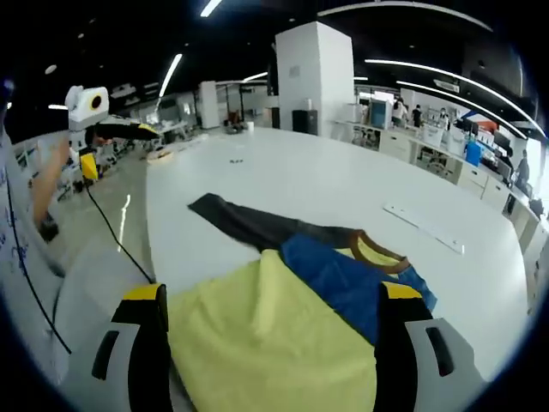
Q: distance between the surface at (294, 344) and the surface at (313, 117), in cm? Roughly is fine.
about 286 centimeters
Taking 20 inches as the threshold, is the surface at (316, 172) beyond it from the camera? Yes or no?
yes
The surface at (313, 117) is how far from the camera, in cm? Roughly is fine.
about 251 centimeters
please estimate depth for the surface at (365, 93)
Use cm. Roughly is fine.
about 475 centimeters
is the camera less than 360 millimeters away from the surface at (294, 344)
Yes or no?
yes
